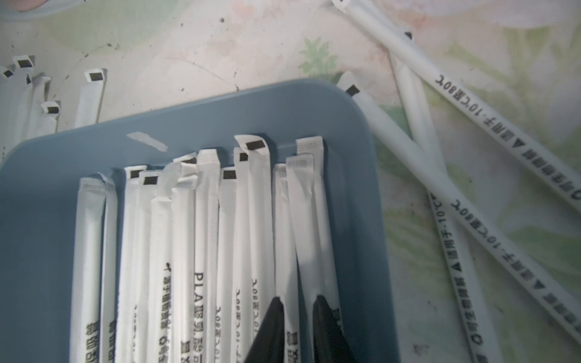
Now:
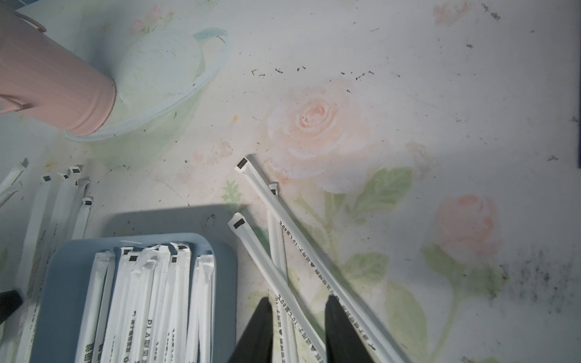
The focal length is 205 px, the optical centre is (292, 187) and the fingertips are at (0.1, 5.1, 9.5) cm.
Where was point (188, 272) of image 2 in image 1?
[269, 186]
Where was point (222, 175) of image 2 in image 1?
[296, 32]
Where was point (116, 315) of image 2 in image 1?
[132, 273]
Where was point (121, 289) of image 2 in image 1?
[136, 231]
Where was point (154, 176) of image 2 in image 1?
[167, 53]
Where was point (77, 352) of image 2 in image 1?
[73, 336]
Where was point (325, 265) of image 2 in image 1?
[539, 143]
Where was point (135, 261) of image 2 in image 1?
[156, 185]
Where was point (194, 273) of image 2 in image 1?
[277, 188]
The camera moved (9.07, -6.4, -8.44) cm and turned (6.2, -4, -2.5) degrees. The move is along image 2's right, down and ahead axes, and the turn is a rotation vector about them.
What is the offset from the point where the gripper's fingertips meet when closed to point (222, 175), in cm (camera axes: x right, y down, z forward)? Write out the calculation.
Same point in image 1: (296, 32)
Lens distortion: small
With the camera's turn undone = (296, 32) rotated by (-6.2, 4, 2.5) degrees = (315, 64)
Disparity in y = 64 - 175 = -111 px
Pixels from centre = 64 - 187 = -123 px
Depth = (focal length * move down - pixels from centre * move ahead) / disparity = (205 * (-6.4) - (-123) * (-8.44)) / (-111) = (-1312 - 1038.12) / (-111) = -2350.12 / (-111) = 21.2 cm
Right of the camera = (x - centre x) * depth / focal length = (222 - 292) * 21.2 / 205 = -7.2 cm
Down from the camera = (y - centre y) * depth / focal length = (175 - 187) * 21.2 / 205 = -1.2 cm
Offset = (right, down, depth) - fingertips = (-7.2, -1.2, 21.2) - (0.1, 5.1, 9.5) = (-7.3, -6.3, 11.7) cm
Would the fingertips close on that exact spot? no
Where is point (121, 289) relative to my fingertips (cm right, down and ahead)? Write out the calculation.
Same point in image 1: (136, 231)
Lens distortion: small, but non-square pixels can throw off triangulation
Depth ~ 21.0 cm
Right of the camera ~ -17.7 cm
Down from the camera ~ 9.7 cm
Offset = (right, down, depth) - fingertips = (-17.7, 9.7, 21.0) - (0.1, 5.1, 9.5) = (-17.8, 4.6, 11.5) cm
Would the fingertips close on that exact spot? no
